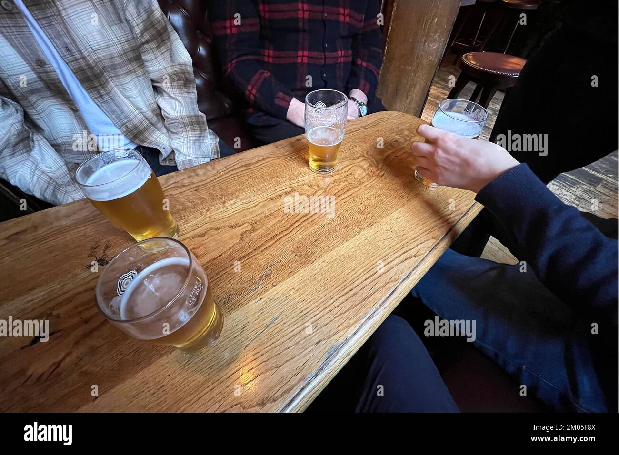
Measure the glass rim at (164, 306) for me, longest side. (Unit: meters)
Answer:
0.083 meters
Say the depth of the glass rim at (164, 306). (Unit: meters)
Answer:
0.257 meters
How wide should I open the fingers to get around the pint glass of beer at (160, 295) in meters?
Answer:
0.085 meters
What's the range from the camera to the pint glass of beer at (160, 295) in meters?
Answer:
0.295 meters
